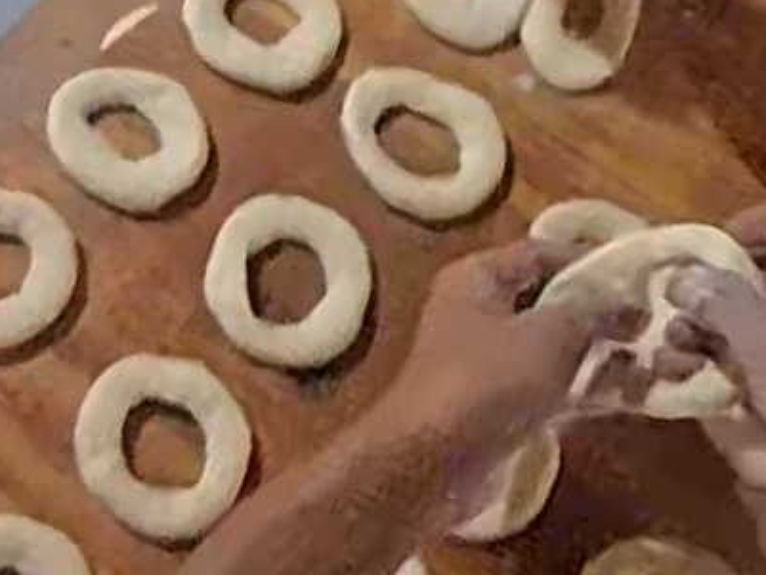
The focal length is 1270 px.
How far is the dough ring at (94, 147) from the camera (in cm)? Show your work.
Endpoints: (48, 141), (209, 141)
Physical size ≈ 8.0 cm
Size in pixels = 209 − 48 = 161 px
Depth = focal length × physical size / size in pixels = 1270 × 8.0 / 161 = 63.1 cm
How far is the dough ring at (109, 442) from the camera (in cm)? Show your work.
Endpoints: (163, 355), (163, 544)
Physical size ≈ 8.4 cm
Size in pixels = 544 − 355 = 189 px
Depth = focal length × physical size / size in pixels = 1270 × 8.4 / 189 = 56.4 cm
